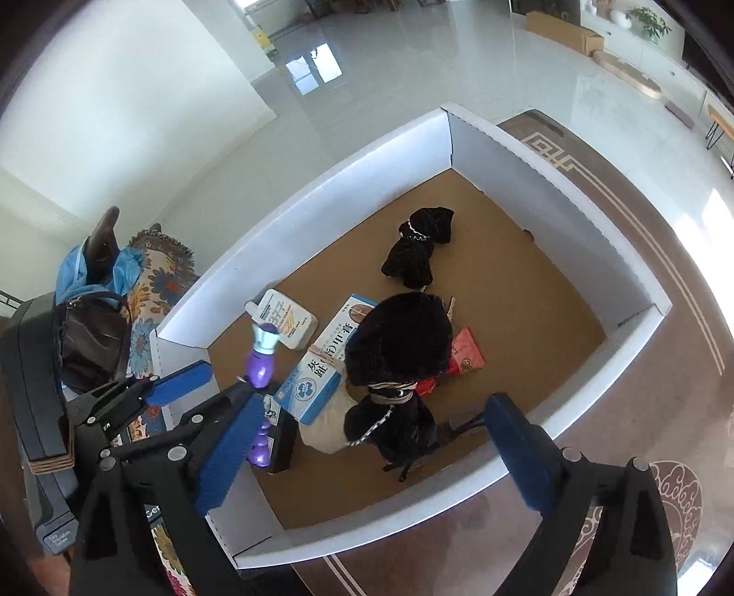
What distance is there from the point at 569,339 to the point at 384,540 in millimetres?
299

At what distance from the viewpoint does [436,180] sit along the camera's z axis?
0.342 meters

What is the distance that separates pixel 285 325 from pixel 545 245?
1.037 feet

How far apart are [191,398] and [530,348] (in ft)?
1.319

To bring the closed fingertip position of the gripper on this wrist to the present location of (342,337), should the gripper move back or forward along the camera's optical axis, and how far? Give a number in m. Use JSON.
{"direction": "forward", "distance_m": 0.150}

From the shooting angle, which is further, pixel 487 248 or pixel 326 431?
pixel 487 248

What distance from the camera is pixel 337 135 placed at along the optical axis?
3.928 ft

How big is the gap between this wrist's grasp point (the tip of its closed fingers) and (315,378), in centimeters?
14.4

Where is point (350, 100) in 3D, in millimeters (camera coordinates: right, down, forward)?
(-127, -1249, 1291)

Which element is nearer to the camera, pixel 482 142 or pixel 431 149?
pixel 482 142

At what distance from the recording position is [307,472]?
28.8 cm

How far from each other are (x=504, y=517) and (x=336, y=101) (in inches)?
74.59

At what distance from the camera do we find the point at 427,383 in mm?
253

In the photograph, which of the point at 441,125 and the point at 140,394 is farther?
the point at 441,125

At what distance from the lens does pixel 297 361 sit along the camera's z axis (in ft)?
1.077

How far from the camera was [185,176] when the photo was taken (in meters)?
1.446

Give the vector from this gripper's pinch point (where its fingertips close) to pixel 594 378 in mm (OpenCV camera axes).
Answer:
(154, 7, 19)

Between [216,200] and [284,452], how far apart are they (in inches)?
61.92

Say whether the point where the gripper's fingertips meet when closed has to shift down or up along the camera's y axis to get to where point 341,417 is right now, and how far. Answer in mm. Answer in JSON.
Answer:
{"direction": "down", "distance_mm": 63}

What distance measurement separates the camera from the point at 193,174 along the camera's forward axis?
1484mm

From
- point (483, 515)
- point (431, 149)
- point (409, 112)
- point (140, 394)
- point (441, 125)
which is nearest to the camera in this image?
point (140, 394)

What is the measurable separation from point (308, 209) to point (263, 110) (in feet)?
5.783

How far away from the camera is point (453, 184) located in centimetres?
33.3

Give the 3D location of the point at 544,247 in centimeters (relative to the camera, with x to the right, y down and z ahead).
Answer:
(19.2, -7.6, 26.7)

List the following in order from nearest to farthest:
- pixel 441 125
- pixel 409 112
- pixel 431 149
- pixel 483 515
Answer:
1. pixel 483 515
2. pixel 441 125
3. pixel 431 149
4. pixel 409 112

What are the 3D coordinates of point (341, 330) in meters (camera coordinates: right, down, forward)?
(-0.031, 0.015, 0.284)

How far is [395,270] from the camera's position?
0.298 metres
